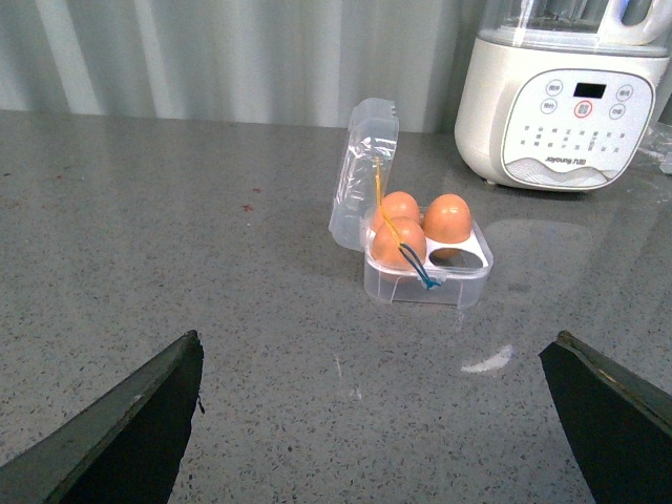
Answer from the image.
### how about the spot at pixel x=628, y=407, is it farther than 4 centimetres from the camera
Yes.

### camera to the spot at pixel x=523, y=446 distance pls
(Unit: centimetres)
About 23.3 centimetres.

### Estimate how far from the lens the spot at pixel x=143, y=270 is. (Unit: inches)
About 14.1 inches.

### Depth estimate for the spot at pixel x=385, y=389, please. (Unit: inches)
About 10.3 inches.

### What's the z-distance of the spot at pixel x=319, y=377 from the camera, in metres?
About 0.267 metres.

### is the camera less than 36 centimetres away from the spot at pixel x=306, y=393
Yes.

